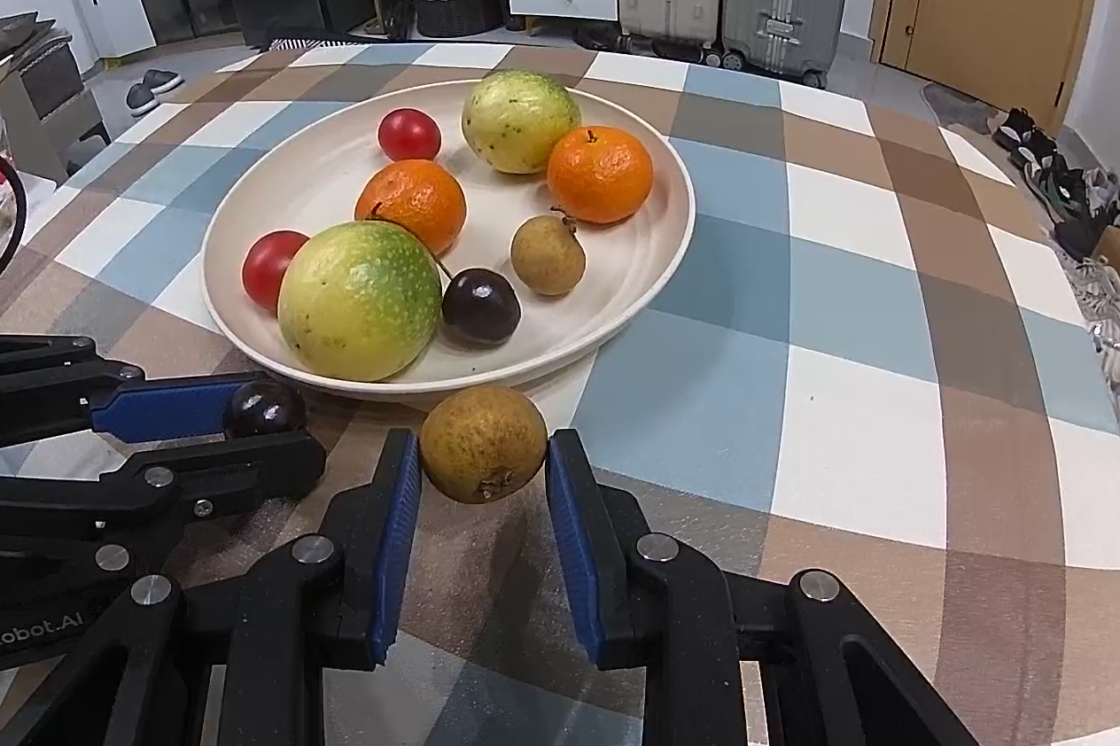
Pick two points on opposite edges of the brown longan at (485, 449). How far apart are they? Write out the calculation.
Actual span: about 2.6 cm
Endpoints: (459, 391), (507, 496)
Span in the image = sqrt((507 - 459)^2 + (496 - 391)^2) = 115 px
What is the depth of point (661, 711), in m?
0.049
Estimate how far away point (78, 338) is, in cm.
14.5
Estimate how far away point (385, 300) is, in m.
0.146
